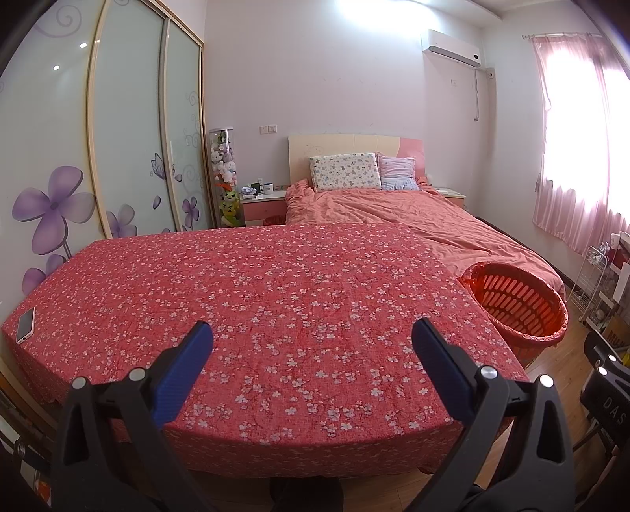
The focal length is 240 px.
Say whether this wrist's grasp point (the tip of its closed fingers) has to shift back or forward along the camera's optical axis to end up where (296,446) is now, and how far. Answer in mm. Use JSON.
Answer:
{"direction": "forward", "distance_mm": 51}

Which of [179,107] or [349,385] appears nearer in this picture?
[349,385]

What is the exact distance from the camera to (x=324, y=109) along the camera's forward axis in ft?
6.946

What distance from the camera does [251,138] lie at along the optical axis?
2176mm

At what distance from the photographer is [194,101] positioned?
5.680ft

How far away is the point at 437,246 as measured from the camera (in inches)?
44.25

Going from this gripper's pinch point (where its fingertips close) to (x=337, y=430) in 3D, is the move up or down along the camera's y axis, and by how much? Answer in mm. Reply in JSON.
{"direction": "down", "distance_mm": 137}

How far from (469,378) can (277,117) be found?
99.94 inches

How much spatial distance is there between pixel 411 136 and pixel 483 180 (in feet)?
4.193

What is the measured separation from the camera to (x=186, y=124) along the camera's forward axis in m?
1.661

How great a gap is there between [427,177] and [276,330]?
2807 millimetres

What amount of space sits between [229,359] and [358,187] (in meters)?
2.115

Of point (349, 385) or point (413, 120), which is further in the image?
point (413, 120)

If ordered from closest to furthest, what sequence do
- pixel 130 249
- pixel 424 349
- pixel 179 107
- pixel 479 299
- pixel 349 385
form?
pixel 424 349 < pixel 349 385 < pixel 479 299 < pixel 130 249 < pixel 179 107

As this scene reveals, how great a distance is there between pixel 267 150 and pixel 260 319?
7.452ft

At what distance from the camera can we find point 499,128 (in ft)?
6.711

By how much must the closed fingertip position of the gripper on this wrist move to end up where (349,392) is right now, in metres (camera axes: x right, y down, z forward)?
(0.041, 0.115, 0.107)

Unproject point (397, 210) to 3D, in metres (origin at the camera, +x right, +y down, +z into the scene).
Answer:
(0.624, -0.348, 1.683)

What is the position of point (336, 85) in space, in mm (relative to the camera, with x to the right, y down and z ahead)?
(238, -1761, 2002)

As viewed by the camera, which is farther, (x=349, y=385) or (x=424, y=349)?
(x=349, y=385)

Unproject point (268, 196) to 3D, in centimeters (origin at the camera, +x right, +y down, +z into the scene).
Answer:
(-40.7, -56.5, 215.0)

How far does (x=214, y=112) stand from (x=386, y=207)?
1.930 meters

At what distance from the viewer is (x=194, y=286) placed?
0.412m

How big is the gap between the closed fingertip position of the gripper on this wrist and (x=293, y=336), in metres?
0.202

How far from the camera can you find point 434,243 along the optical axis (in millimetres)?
1164

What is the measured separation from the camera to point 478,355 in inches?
10.10

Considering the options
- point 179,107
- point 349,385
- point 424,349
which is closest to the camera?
point 424,349
